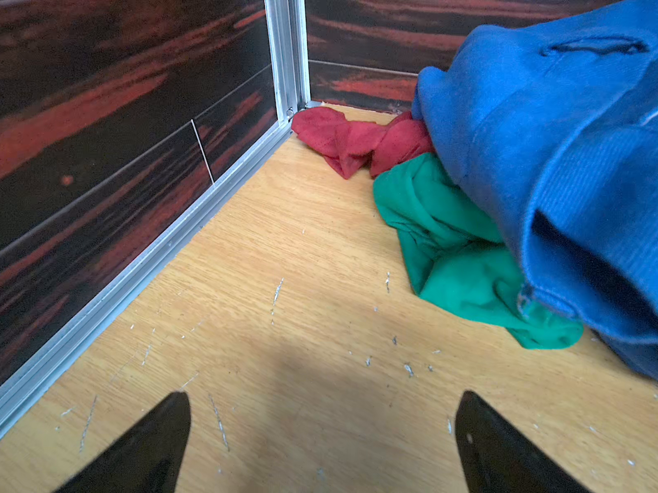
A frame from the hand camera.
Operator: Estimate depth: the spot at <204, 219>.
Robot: approx. 28.5 centimeters
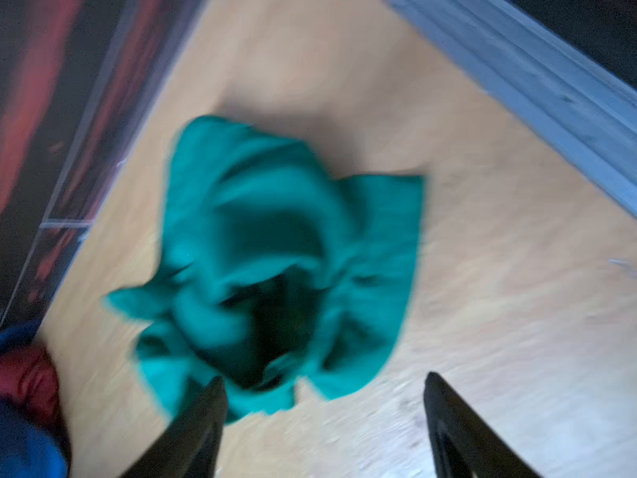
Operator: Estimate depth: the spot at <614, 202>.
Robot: approx. 12.7 centimeters
